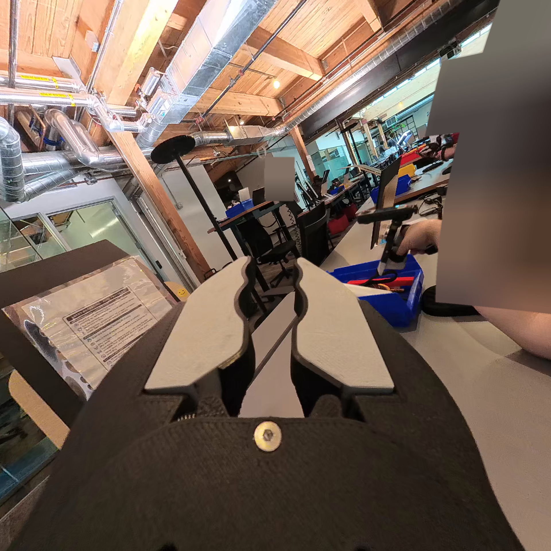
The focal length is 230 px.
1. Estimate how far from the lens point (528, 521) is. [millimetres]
230 millimetres
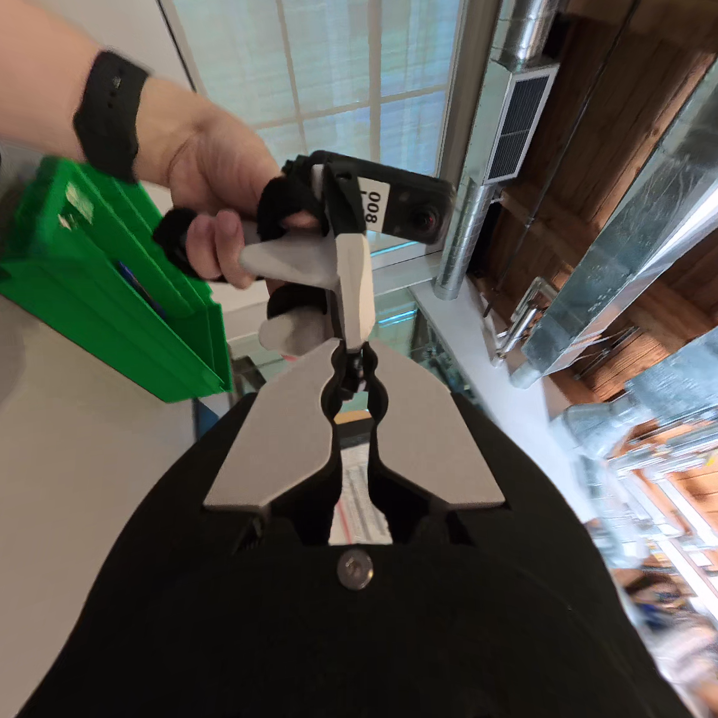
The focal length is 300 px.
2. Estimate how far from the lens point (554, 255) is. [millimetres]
2922 millimetres
